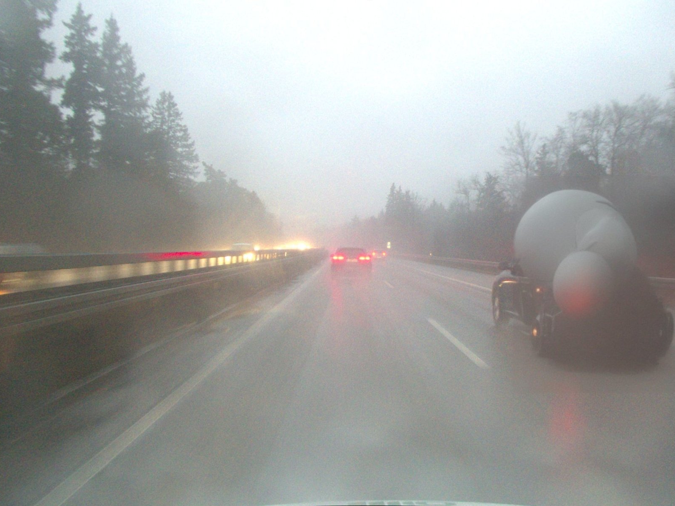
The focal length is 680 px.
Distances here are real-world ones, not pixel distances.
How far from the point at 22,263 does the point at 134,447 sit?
3563 millimetres

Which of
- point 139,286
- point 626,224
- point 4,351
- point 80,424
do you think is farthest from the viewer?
point 139,286

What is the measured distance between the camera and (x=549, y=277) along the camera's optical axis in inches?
362

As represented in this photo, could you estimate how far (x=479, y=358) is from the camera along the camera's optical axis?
9.65m

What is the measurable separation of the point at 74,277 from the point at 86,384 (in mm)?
3476

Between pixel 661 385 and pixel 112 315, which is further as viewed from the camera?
pixel 112 315

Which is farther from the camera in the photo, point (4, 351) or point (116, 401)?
point (4, 351)

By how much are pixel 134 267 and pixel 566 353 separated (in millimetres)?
8155

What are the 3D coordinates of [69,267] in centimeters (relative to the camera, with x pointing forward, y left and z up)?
(940, 363, -19)

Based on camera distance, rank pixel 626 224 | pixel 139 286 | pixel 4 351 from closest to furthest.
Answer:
pixel 4 351 < pixel 626 224 < pixel 139 286

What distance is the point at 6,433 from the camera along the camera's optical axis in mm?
5436

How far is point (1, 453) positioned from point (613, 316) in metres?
7.39

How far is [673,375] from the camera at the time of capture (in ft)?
29.2

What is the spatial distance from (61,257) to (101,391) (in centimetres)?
253

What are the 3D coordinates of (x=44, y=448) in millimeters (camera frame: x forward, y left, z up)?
(5467, 2303, -1464)

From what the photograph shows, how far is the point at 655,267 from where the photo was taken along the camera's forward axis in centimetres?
905

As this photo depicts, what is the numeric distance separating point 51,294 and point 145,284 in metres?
4.27

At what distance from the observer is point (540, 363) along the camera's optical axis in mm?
9281

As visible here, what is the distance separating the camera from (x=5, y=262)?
7568mm

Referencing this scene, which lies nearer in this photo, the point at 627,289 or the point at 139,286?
the point at 627,289

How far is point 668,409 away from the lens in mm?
8856

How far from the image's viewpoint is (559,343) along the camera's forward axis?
979cm

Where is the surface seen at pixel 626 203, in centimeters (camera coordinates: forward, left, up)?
(908, -392, 64)
